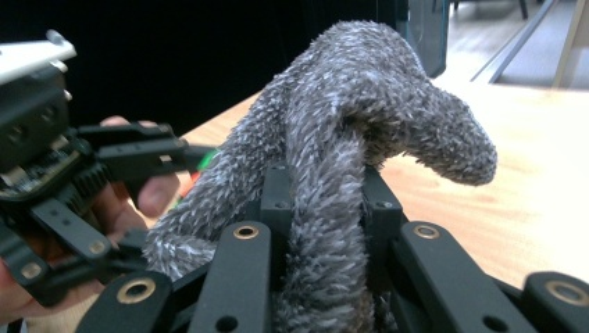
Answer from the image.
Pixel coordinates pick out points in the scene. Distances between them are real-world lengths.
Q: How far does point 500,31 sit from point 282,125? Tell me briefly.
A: That's roughly 3.032 m.
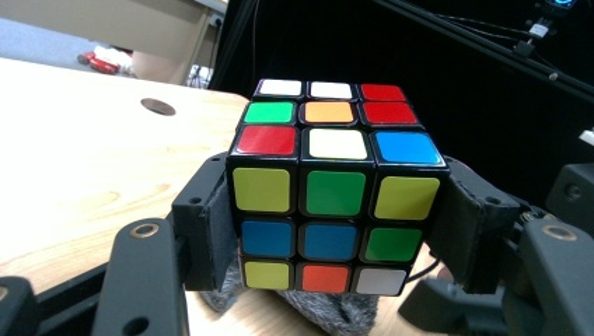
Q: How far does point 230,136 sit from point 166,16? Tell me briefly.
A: That's roughly 1.443 m.
